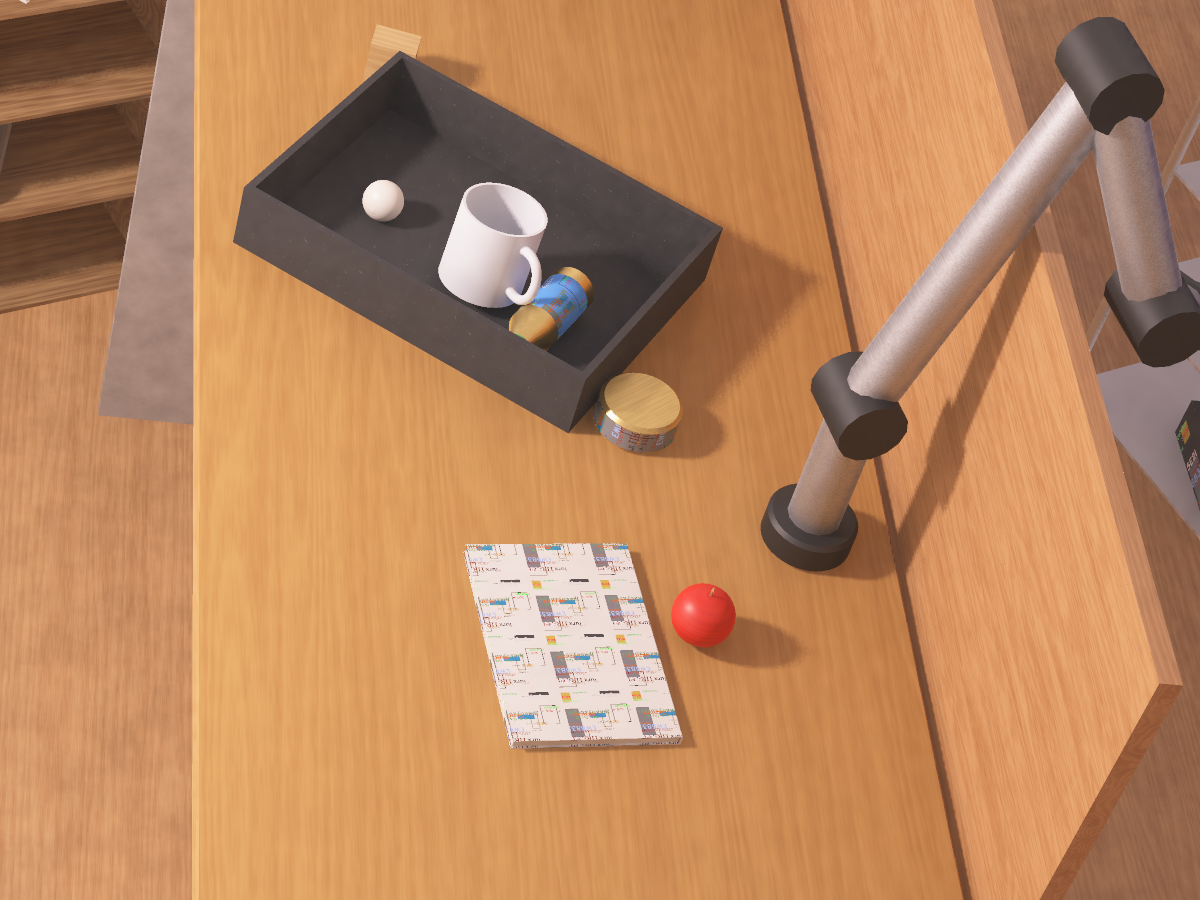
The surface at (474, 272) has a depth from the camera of 10.3ft.
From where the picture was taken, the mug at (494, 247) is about 10.2ft away.
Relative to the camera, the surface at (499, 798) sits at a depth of 9.0ft.
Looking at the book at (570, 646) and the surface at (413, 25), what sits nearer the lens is the book at (570, 646).
